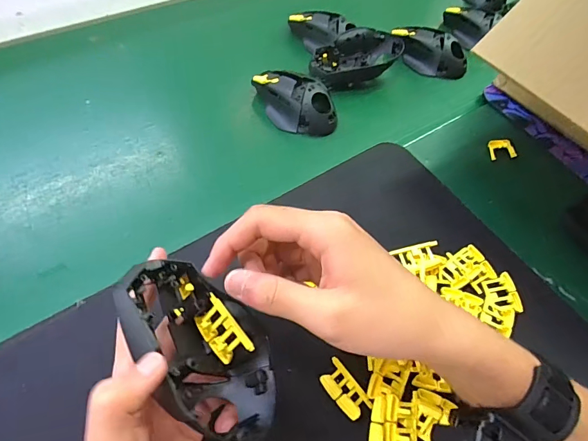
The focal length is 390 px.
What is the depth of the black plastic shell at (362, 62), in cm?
49.9
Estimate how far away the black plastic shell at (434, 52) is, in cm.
52.0
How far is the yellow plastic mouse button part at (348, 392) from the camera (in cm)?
28.5
